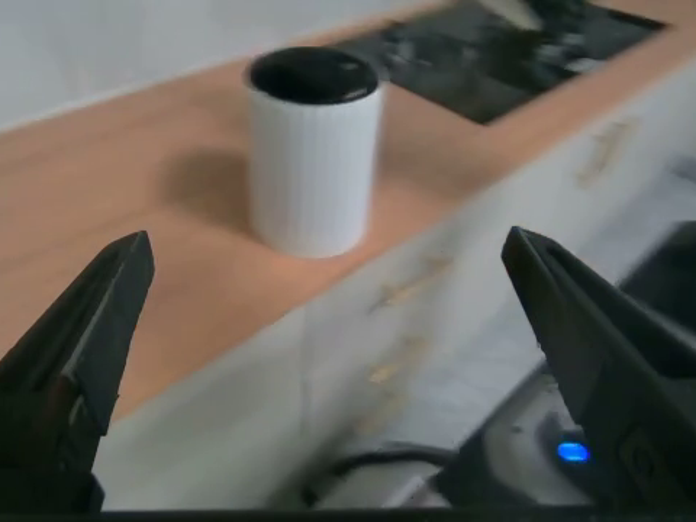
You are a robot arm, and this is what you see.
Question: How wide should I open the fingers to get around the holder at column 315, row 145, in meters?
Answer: 0.134 m.

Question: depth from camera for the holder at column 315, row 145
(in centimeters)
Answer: 46.6 cm.

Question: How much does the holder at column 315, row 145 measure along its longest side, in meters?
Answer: 0.240 m.

